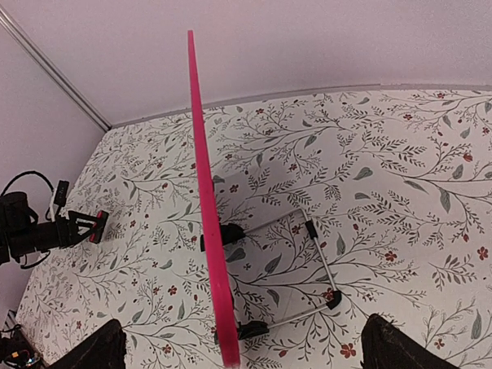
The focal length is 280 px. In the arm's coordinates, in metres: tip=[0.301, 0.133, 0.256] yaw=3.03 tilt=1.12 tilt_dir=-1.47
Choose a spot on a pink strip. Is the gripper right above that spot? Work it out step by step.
Pink strip: at (219, 284)
Spot straight below the gripper: (243, 336)
Error right in the picture ~ 0.000 m
Error up in the picture ~ 0.015 m
Picture right, in the arm's axes = (cos(yaw), sin(yaw)) = (cos(3.03), sin(3.03)) = (-0.994, 0.111)
Picture up, in the arm's axes = (-sin(yaw), cos(yaw)) = (-0.111, -0.994)
Move = error right * picture right + error up * picture up = 0.000 * (-0.994, 0.111) + 0.015 * (-0.111, -0.994) = (-0.002, -0.015) m
Goal = tip + move = (0.301, 0.133) + (-0.002, -0.015) = (0.299, 0.118) m
Distance to move = sqrt((-0.002)**2 + (-0.015)**2) = 0.015 m
Lined up (within 0.02 m)? 0.015 < 0.02, so yes
